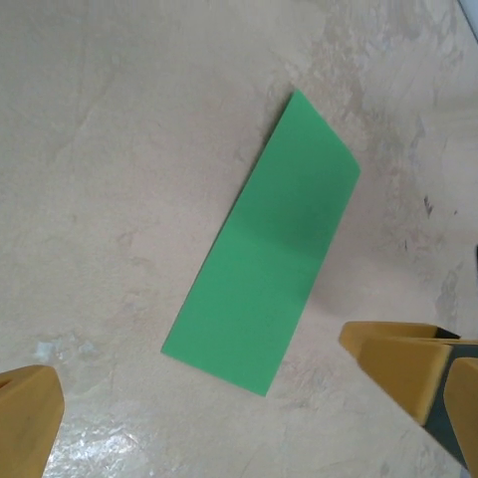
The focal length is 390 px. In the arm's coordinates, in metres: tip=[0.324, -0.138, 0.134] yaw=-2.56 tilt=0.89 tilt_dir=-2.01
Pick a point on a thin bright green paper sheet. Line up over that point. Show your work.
Thin bright green paper sheet: pixel (235, 324)
Going straight down, the gripper lands at: (60, 302)
Error right in the picture ≈ 0.110 m
Error up in the picture ≈ -0.031 m
Picture right, in the arm's axes = (cos(yaw), sin(yaw)) = (cos(-2.56), sin(-2.56)) = (-0.836, -0.549)
Picture up, in the arm's axes = (-sin(yaw), cos(yaw)) = (0.549, -0.836)
Move = error right · picture right + error up · picture up = 0.110 · (-0.836, -0.549) + (-0.031) · (0.549, -0.836) = (-0.109, -0.034) m
New position = tip + move = (0.324, -0.138) + (-0.109, -0.034) = (0.215, -0.172) m
Length of the move = √((-0.109)² + (-0.034)²) = 0.114 m
Lined up before moving (within 0.02 m)? 0.114 ≥ 0.02, so no
